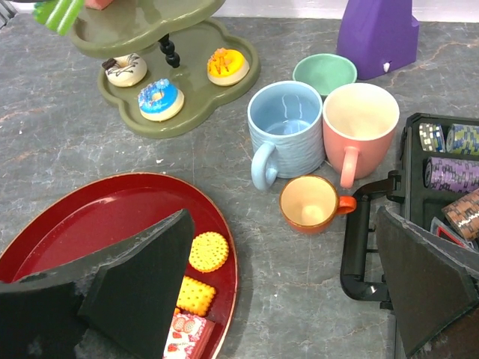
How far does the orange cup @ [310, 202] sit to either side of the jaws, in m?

Approximately 0.029m to the right.

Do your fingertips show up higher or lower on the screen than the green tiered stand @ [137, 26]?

In the camera image, the fingertips appear lower than the green tiered stand @ [137, 26].

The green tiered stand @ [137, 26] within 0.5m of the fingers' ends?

Yep.

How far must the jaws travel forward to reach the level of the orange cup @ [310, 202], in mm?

About 127mm, forward only.

